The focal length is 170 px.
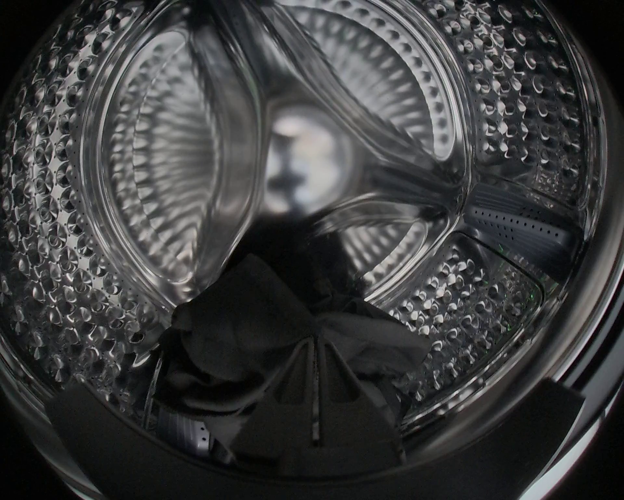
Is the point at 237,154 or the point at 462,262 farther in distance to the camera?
the point at 462,262

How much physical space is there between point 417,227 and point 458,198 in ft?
0.294

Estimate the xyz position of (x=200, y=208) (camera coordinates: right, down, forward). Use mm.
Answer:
(-98, -36, 130)

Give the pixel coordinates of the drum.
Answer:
(507, 157)

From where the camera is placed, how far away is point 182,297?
0.185m

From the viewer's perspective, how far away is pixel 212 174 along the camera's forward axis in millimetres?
116

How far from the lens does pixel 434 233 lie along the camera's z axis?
239 mm

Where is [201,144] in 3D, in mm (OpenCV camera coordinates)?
(-87, -84, 105)

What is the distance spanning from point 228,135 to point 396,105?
0.538ft

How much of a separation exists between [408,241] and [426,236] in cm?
3.8

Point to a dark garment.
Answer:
[246,319]

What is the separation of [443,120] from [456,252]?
199 mm

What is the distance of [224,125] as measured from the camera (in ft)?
0.331

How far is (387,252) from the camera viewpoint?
0.793 ft

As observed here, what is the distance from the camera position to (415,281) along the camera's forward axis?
259 mm

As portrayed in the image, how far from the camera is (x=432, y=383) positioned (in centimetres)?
16.5

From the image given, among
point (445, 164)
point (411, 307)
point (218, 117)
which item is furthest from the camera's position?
point (411, 307)

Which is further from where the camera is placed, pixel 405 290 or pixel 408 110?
pixel 405 290

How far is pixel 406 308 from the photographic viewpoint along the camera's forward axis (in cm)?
25.0
